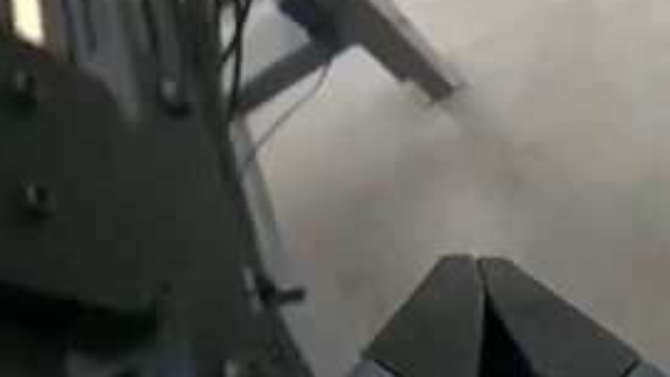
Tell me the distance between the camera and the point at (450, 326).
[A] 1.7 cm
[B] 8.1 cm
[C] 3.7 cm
B
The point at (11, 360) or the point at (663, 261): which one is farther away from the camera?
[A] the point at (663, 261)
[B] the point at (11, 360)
A
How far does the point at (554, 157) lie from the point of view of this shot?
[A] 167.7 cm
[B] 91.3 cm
B
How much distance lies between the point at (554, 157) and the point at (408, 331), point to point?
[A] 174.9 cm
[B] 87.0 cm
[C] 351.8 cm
B
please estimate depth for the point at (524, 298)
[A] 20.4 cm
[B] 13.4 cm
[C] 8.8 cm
C
